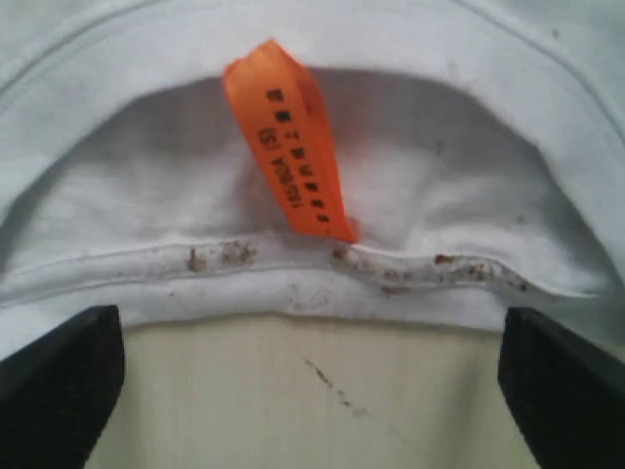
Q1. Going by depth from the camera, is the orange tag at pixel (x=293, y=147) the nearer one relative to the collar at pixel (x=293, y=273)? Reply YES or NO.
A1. YES

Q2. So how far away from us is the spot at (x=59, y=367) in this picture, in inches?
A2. ~3.6 inches

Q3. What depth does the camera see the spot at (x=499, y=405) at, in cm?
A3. ~15.3 centimetres

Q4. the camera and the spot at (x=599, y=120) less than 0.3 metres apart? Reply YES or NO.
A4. YES

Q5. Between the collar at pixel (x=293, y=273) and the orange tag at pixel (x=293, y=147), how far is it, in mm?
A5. ~40 millimetres

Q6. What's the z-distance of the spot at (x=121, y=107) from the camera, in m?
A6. ~0.104 metres

